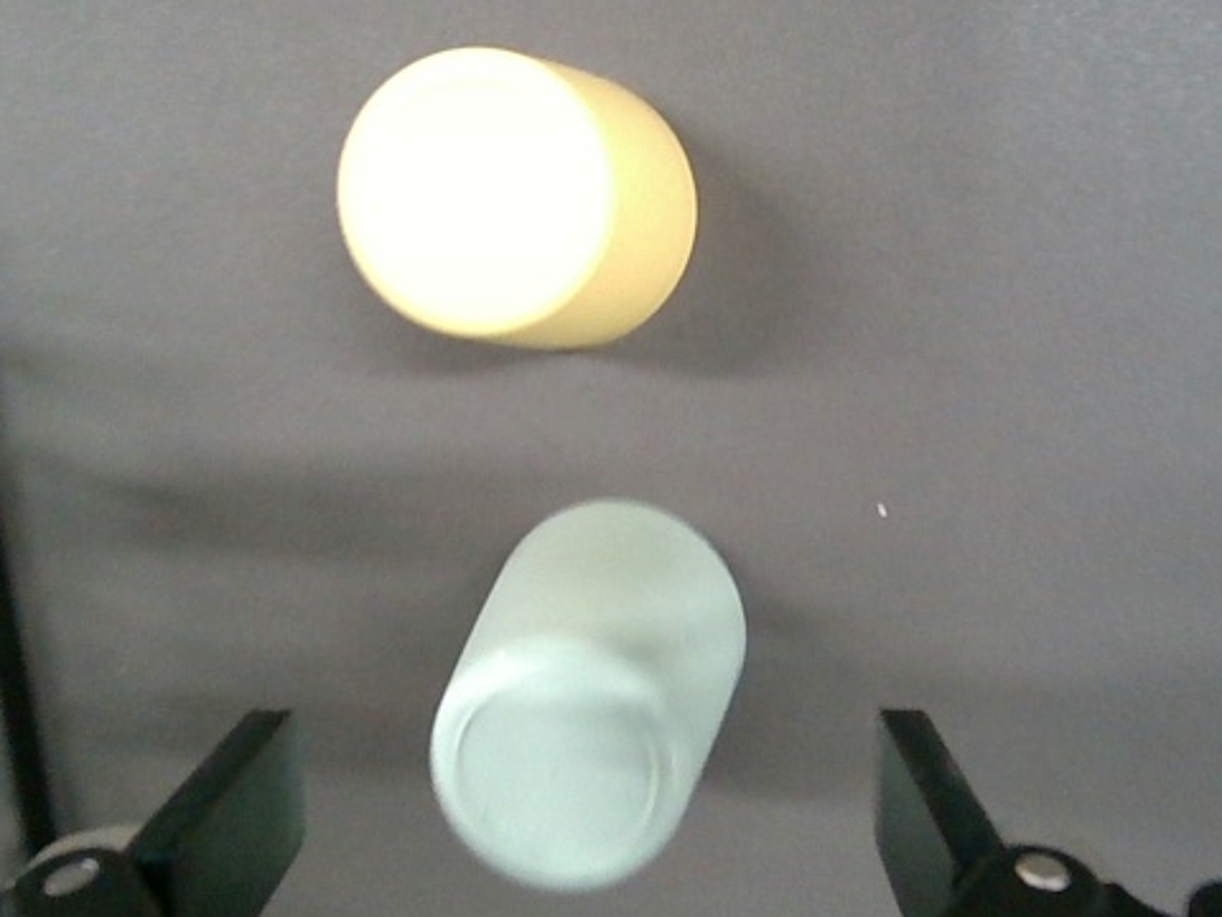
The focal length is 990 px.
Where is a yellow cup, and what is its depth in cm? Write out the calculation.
Position in the image: (515, 192)
Opposite edges: (484, 339), (549, 62)
Size in pixels = √((549 - 484)² + (339 - 62)²) = 285 px
Actual size ≈ 5.6 cm
Depth = focal length × actual size / size in pixels = 990 × 5.6 / 285 = 19.5 cm
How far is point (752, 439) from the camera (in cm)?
27.7
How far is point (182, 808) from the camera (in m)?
0.121
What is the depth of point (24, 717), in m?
0.314
